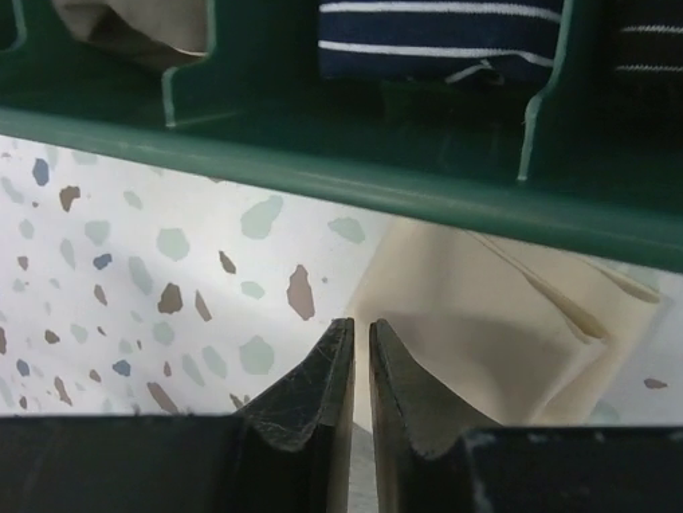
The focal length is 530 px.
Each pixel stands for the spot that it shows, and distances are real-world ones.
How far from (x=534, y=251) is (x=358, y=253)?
5.7 cm

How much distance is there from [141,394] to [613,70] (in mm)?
260

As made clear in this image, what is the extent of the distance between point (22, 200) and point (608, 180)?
292mm

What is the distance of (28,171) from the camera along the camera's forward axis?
26.5cm

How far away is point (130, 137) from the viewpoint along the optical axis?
0.087 metres

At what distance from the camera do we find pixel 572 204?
0.180 feet

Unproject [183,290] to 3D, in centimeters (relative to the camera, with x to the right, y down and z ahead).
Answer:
(-6.7, 1.5, 22.7)

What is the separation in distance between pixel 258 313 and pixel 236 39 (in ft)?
0.421

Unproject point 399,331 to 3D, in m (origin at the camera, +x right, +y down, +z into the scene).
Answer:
(0.019, 0.024, 0.169)

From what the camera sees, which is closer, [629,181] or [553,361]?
[629,181]

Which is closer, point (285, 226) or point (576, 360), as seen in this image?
point (576, 360)

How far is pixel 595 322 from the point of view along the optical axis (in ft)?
0.442

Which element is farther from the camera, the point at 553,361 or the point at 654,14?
the point at 553,361

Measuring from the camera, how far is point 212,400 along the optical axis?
24.0cm

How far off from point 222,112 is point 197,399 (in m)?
0.181

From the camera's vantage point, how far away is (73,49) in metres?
0.127

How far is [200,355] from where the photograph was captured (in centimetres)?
23.4

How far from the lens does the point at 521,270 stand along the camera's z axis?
143mm

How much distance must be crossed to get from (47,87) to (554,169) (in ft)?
0.377

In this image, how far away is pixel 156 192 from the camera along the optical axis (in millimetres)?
218

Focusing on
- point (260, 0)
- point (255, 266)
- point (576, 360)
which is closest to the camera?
point (260, 0)

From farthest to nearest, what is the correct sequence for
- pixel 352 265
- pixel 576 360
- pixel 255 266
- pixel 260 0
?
pixel 255 266 > pixel 352 265 > pixel 576 360 > pixel 260 0

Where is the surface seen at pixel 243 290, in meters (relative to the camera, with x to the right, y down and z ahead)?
(-0.038, 0.013, 0.207)
